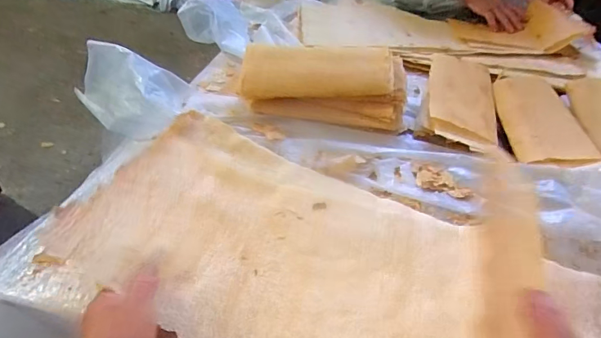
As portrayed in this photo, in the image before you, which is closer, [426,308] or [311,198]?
[426,308]

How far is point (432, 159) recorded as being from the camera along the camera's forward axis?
25.01 inches

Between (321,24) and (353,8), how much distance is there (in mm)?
142

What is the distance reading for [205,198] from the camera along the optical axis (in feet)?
1.734

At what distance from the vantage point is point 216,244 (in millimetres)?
488

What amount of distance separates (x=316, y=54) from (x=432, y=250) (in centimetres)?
38.5

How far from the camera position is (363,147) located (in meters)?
0.652

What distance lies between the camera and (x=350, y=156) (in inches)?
24.71

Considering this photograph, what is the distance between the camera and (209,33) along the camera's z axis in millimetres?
939

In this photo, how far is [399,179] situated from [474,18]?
0.806 m

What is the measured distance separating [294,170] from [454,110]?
0.322m

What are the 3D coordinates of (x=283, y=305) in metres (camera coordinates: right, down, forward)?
(-0.019, 0.155, 0.449)

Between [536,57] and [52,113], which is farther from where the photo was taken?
[52,113]

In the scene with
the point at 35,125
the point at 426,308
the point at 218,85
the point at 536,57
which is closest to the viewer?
the point at 426,308

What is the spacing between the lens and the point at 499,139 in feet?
2.266

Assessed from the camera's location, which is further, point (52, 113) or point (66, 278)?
point (52, 113)

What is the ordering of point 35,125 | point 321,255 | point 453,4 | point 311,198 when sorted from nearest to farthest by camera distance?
point 321,255 < point 311,198 < point 453,4 < point 35,125

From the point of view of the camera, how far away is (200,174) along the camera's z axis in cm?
55.7

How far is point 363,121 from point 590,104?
16.12 inches

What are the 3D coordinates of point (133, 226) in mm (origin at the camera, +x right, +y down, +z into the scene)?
(-182, 63, 428)

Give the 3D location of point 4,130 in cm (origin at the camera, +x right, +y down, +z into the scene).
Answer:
(-106.5, -13.7, 141.8)

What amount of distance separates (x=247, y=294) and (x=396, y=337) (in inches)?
6.74

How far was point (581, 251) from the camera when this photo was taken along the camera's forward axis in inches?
21.37
